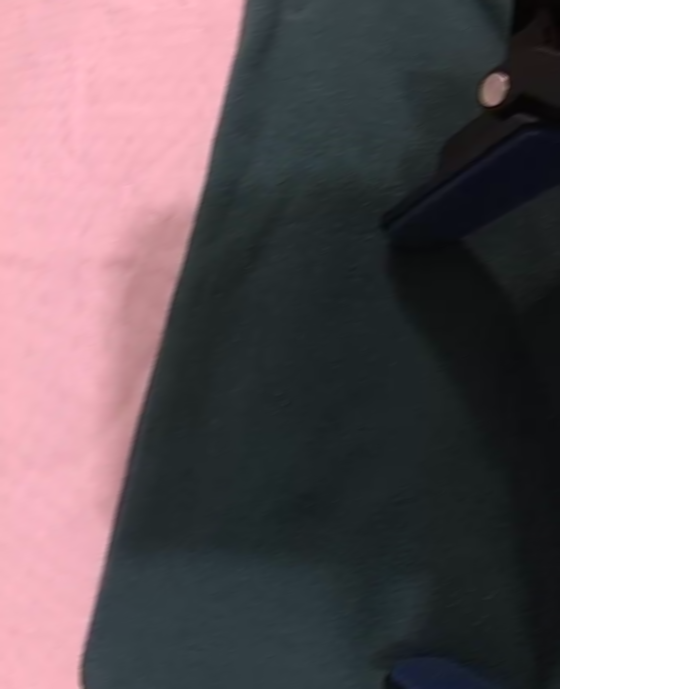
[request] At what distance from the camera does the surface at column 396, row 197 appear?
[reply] 5.0 in
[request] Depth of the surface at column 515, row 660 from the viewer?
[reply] 3.8 in
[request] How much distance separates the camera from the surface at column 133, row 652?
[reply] 4.2 in
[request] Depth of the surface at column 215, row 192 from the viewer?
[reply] 5.5 in
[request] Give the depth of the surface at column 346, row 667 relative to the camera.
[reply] 3.9 in
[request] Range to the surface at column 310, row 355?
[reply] 4.9 in
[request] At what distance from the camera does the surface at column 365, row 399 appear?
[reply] 4.7 in
